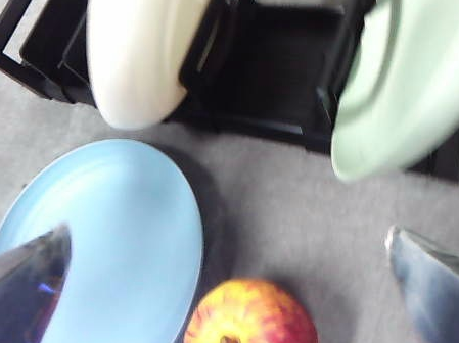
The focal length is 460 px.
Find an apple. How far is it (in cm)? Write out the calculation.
Pixel: (250, 329)
Edges: (184, 332), (318, 339)
Span in pixels = sqrt((318 - 184)^2 + (339 - 332)^2) = 134 px
Physical span: about 7.4 cm
Depth = focal length * physical span / span in pixels = 460 * 7.4 / 134 = 25.4 cm
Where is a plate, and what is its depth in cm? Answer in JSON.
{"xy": [113, 244], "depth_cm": 36.8}
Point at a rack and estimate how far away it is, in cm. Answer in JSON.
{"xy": [276, 59], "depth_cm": 37.4}
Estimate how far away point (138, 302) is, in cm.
33.8
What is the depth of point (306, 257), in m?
0.30
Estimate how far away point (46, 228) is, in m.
0.41
